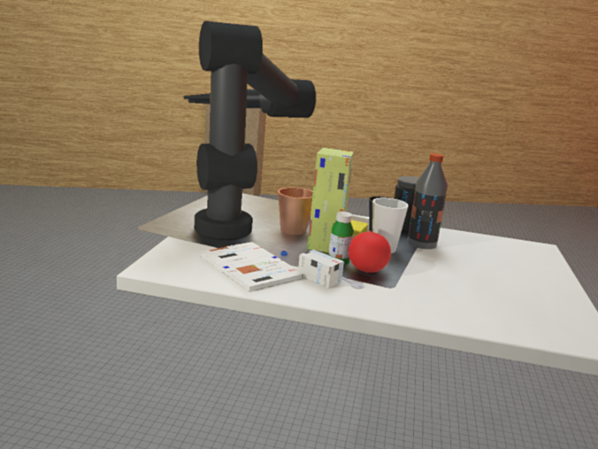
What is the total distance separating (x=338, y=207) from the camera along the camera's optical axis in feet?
3.914

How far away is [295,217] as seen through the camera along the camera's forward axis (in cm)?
129.4

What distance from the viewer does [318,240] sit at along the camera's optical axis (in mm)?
1224

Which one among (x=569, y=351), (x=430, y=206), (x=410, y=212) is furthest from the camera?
(x=410, y=212)

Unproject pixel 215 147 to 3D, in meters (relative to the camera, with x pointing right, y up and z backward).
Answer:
(-0.175, 0.161, -1.211)

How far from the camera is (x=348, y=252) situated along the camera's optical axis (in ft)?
3.749

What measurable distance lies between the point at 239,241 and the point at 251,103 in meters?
0.433

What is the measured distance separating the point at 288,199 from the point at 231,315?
4.747 ft

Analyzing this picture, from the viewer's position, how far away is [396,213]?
1.215 m

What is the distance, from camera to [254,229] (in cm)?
132.2

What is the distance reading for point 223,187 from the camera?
122.9 cm

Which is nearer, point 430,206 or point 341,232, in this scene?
point 341,232

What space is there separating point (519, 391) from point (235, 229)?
1.549 m

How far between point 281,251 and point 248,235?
11.9 centimetres

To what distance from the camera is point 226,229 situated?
1.234m

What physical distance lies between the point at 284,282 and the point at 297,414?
1082 millimetres

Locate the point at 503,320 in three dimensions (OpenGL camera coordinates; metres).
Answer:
(0.359, -0.167, -1.001)

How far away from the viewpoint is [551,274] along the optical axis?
122.7 centimetres

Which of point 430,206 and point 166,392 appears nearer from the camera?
point 430,206

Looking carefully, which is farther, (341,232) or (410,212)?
(410,212)

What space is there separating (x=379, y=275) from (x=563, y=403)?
1.478m

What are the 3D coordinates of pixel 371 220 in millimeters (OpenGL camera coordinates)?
(172, 11, -1371)

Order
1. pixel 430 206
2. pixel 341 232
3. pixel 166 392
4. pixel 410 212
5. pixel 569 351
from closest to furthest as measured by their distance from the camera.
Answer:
pixel 569 351, pixel 341 232, pixel 430 206, pixel 410 212, pixel 166 392
